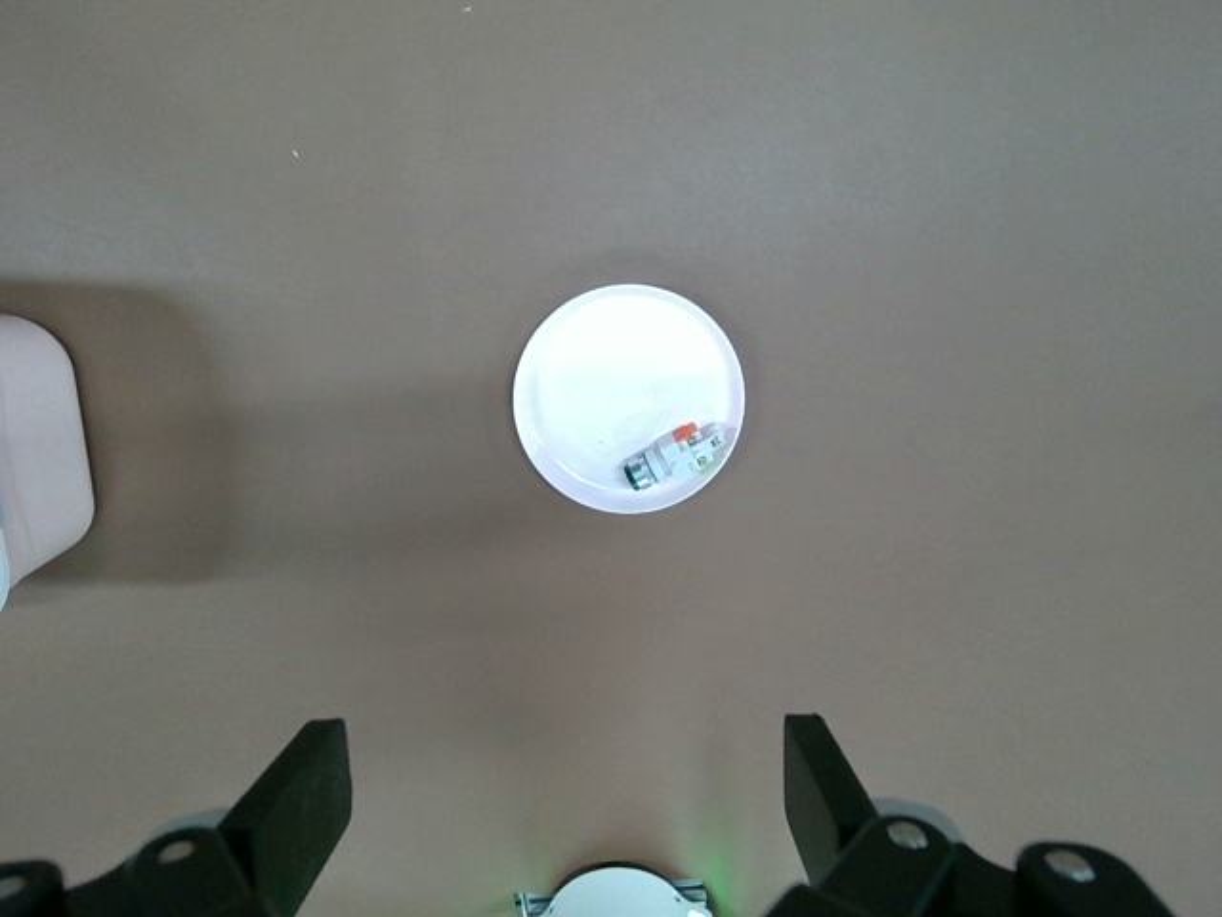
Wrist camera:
Query: Width of the small white plate at [631, 363] please. Report lengths in cm. A rough figure will do. Spell it out.
Result: Nineteen centimetres.
Query: what depth is the small white plate at [631, 363] at
Report lengths in cm. A rough figure will do. Spell it out.
Result: Sixty centimetres.
